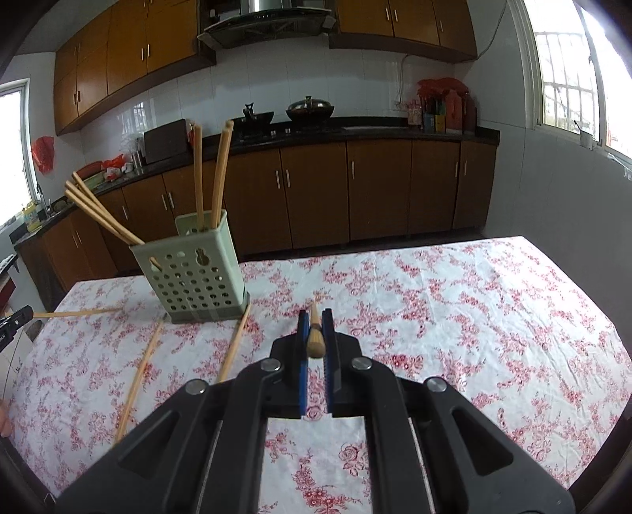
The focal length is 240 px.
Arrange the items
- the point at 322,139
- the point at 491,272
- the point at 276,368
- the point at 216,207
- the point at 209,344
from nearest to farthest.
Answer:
the point at 276,368 → the point at 216,207 → the point at 209,344 → the point at 491,272 → the point at 322,139

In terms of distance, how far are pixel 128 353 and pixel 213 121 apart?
189.9 cm

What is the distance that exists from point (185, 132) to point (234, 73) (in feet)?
2.018

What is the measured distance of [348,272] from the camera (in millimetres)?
411

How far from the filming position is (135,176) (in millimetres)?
1229

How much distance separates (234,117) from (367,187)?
1.183 m

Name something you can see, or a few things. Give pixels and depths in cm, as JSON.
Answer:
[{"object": "pale green perforated utensil holder", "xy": [198, 277], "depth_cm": 28.8}]

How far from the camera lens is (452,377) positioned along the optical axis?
0.221m

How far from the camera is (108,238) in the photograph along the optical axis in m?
1.417

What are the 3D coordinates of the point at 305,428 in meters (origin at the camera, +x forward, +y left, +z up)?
(0.197, 0.009, -0.168)

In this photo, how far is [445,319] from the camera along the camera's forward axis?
0.298 m

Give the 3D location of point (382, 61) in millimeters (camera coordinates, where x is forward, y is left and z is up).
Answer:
(1443, -547, 1596)

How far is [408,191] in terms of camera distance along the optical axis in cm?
147.3

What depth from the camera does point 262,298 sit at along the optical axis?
1.214 ft

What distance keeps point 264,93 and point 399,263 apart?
1784mm

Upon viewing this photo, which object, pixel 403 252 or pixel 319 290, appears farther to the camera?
pixel 403 252

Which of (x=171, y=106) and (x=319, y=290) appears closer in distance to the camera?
(x=319, y=290)

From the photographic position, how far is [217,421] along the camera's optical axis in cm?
5.9
